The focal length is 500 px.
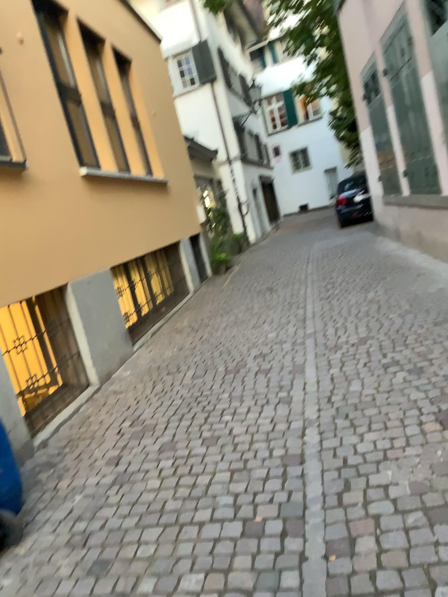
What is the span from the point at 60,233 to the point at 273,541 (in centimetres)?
335

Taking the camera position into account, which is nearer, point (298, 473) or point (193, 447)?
point (298, 473)

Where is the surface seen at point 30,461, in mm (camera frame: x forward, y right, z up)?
(3244, -1254, -1106)

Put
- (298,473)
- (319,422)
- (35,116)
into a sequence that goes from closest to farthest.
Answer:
(298,473) → (319,422) → (35,116)

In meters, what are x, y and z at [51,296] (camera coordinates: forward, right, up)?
(4.33, -1.49, -0.04)

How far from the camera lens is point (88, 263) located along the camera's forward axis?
489cm

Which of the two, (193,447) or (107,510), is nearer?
(107,510)

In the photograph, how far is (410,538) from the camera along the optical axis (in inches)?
74.6

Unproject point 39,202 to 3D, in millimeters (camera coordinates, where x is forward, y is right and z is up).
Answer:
(4297, -1580, 769)

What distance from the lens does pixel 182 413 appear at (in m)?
3.58

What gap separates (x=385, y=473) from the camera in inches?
91.7

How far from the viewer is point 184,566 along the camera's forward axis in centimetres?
202

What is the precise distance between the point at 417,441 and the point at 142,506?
4.72ft

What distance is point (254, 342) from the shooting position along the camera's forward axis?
496 centimetres

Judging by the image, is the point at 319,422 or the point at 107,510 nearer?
the point at 107,510

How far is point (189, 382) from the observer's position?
4.20m

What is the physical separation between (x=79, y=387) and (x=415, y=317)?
10.3ft

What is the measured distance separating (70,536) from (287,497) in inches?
41.6

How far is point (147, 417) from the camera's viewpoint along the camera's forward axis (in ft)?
11.9

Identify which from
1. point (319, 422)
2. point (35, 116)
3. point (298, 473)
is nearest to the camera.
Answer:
point (298, 473)

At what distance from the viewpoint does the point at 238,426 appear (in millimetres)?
3180

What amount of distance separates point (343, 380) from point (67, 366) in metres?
2.43

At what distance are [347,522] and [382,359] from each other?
6.07 feet
